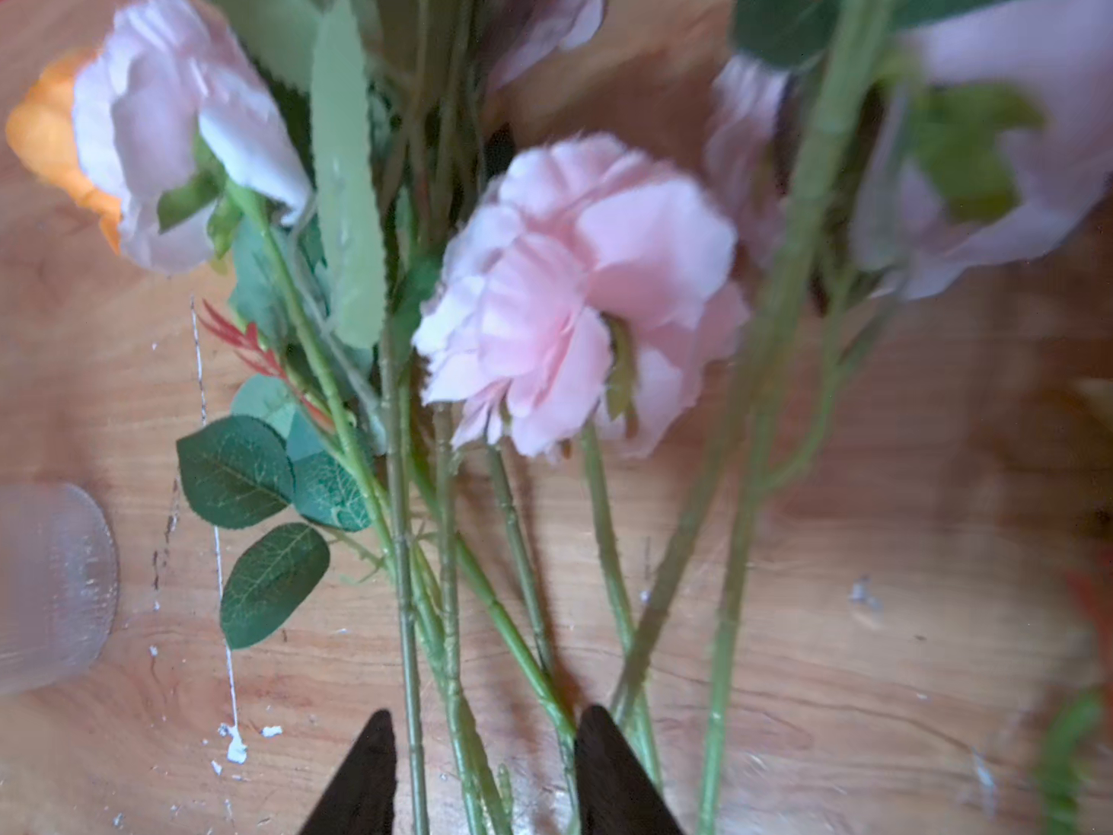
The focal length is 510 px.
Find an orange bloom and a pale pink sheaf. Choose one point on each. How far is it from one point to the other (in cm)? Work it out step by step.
Orange bloom: at (42, 122), depth ≈ 17.7 cm
Pale pink sheaf: at (594, 236), depth ≈ 10.1 cm
Difference across the image ≈ 18.7 cm
Depth difference = 17.7 − 10.1 = 7.6 cm
Straight-line distance = √(difference across the image² + depth difference²) = √(18.7² + 7.6²) = 20.2 cm
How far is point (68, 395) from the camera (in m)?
0.26
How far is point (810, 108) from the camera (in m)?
0.09
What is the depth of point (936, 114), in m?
0.09
